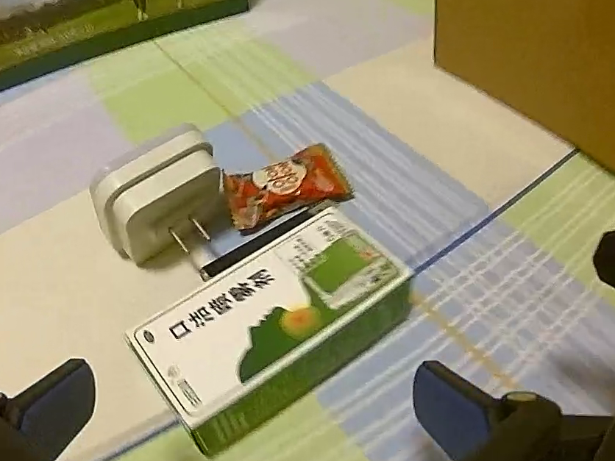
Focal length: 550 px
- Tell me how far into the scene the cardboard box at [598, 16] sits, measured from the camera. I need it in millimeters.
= 246
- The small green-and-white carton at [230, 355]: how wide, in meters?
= 0.062
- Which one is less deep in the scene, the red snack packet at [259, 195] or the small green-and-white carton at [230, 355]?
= small green-and-white carton
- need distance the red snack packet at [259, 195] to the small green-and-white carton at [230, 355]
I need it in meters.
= 0.109
